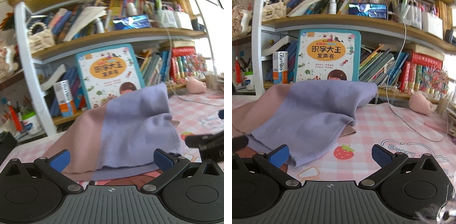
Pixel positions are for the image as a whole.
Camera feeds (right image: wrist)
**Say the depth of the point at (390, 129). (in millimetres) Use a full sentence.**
The point at (390, 129) appears at a camera distance of 327 mm.

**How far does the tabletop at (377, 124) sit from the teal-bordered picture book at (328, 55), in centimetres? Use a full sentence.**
From the teal-bordered picture book at (328, 55) to the tabletop at (377, 124) it is 30.0 cm.

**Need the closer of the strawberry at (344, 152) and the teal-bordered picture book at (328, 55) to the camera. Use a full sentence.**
Weighing the strawberry at (344, 152) against the teal-bordered picture book at (328, 55) for camera distance, the nearer is the strawberry.

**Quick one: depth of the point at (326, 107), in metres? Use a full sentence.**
The camera is separated from the point at (326, 107) by 0.330 m.

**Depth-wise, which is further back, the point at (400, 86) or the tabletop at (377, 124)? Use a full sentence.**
Ranking the point at (400, 86) and the tabletop at (377, 124) by depth, the farther comes out as the point at (400, 86).

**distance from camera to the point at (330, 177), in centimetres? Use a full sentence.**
The point at (330, 177) lies at roughly 18.0 cm from the camera.

